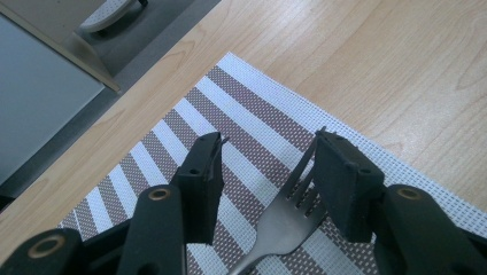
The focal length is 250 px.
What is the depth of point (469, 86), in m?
0.12
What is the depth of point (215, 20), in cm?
21.2
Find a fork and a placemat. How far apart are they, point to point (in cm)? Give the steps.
Fork: pixel (293, 215), depth ~ 11.9 cm
Placemat: pixel (239, 104), depth ~ 16.2 cm
Gap in the image plane ~ 6.5 cm
Depth gap = 16.2 - 11.9 = 4.3 cm
Total distance = sqrt(gap in the image plane**2 + depth gap**2) = sqrt(6.5**2 + 4.3**2) = 7.8 cm
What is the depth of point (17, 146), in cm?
112.6
